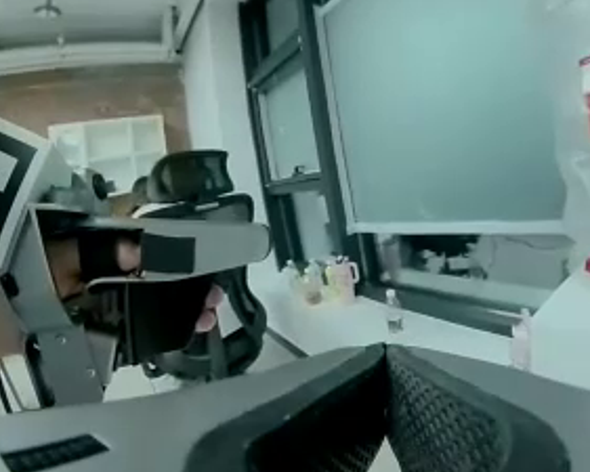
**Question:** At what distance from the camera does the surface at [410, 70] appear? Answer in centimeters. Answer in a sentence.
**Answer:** The camera is separated from the surface at [410, 70] by 109 centimeters.

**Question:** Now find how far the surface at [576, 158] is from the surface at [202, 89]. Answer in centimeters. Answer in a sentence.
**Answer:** The real-world distance between the surface at [202, 89] and the surface at [576, 158] is approximately 272 centimeters.

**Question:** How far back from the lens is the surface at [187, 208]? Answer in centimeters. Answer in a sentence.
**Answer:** The estimated depth of the surface at [187, 208] from the camera is 111 centimeters.

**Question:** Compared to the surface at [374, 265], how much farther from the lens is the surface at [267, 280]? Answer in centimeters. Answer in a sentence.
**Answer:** How much farther the surface at [267, 280] is than the surface at [374, 265] from the camera: 67 centimeters.

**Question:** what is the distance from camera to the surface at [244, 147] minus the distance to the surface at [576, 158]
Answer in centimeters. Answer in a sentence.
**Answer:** How much farther the surface at [244, 147] is than the surface at [576, 158] from the camera: 212 centimeters.

